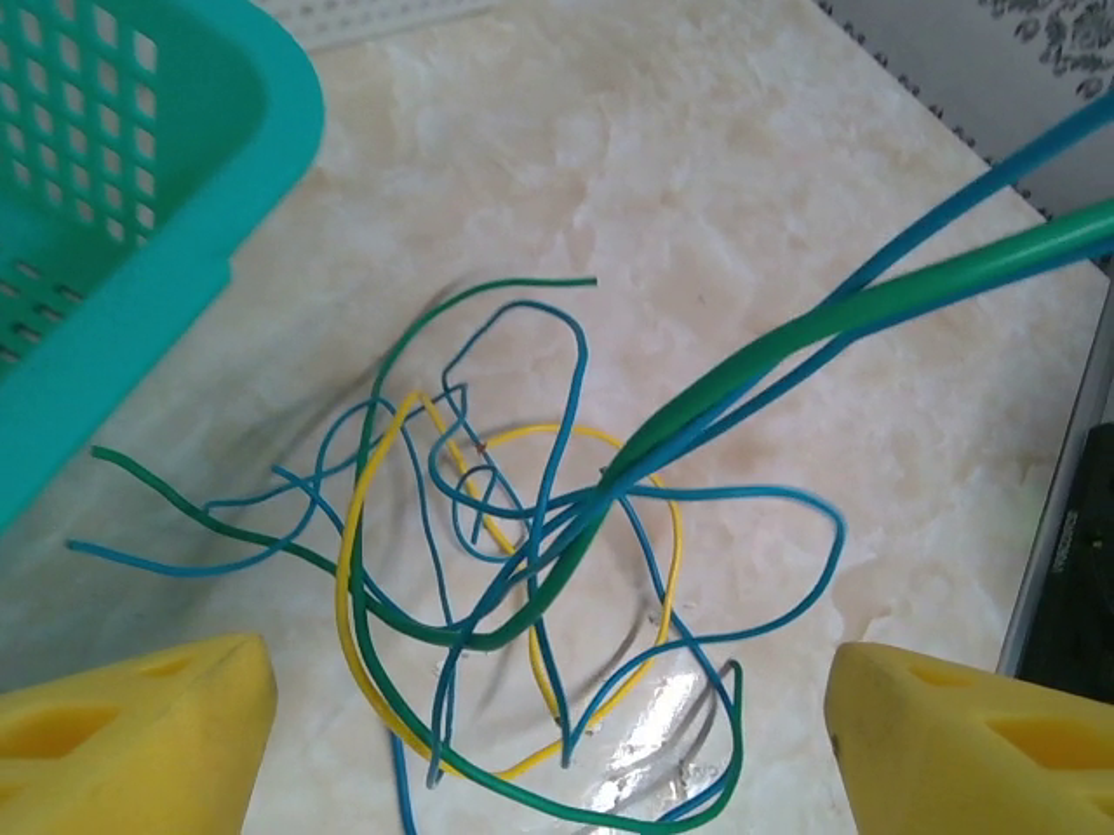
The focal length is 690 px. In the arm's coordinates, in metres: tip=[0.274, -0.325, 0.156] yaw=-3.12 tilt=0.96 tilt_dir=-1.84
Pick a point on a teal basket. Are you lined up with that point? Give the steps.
Teal basket: pixel (161, 120)
Going straight down, the gripper lands at: (382, 715)
Error right in the image ≈ -0.085 m
Error up in the image ≈ 0.139 m
Image right, in the arm's axes = (cos(yaw), sin(yaw)) = (cos(-3.12), sin(-3.12)) = (-1.000, -0.022)
Image up, in the arm's axes = (-sin(yaw), cos(yaw)) = (0.022, -1.000)
Move = error right × image right + error up × image up = -0.085 × (-1.000, -0.022) + 0.139 × (0.022, -1.000) = (0.088, -0.137) m
New position = tip + move = (0.274, -0.325) + (0.088, -0.137) = (0.362, -0.462) m
Distance to move = √(0.088² + (-0.137)²) = 0.163 m
Lined up (within 0.02 m)? 0.163 ≥ 0.02, so no
